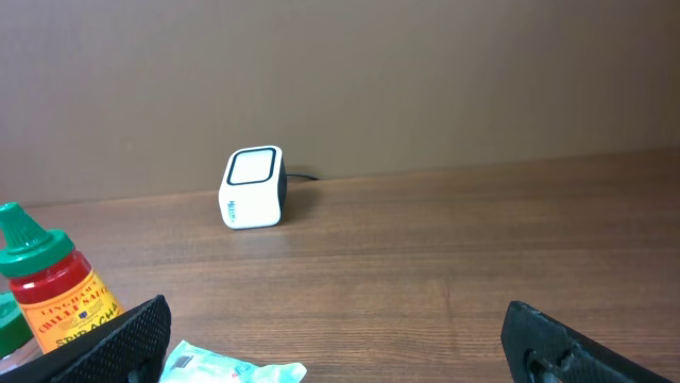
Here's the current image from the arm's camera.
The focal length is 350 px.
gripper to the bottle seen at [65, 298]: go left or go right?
left
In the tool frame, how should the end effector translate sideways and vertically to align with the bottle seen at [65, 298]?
left: 0.186 m; down: 0.092 m
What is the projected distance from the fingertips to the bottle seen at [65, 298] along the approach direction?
0.108 m
